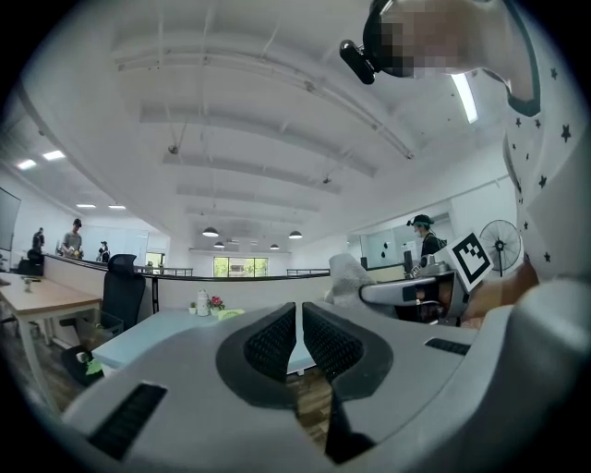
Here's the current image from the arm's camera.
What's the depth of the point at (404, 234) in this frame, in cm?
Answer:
The depth is 421.5 centimeters.
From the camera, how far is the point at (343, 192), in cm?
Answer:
Depth: 460.0 centimeters.
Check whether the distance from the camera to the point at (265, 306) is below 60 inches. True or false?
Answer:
true
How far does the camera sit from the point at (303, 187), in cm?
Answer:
Close to 438.6 centimeters.
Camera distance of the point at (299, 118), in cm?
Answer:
The camera is 214.7 centimeters from the point at (299, 118).
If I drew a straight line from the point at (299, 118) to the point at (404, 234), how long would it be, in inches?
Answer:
188.7 inches
